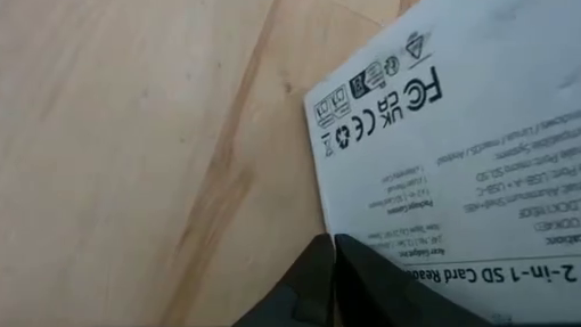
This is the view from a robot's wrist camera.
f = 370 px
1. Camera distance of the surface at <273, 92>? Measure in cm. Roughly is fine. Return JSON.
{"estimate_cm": 12}
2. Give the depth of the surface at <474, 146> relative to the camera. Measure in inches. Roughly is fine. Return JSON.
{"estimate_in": 3}
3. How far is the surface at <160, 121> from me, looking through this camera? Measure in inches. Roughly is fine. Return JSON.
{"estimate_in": 4}
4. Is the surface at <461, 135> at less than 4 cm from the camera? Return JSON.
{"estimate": false}
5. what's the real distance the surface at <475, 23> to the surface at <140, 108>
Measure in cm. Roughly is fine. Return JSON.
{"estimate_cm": 9}
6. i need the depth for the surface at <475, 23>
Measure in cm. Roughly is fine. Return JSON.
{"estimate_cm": 7}
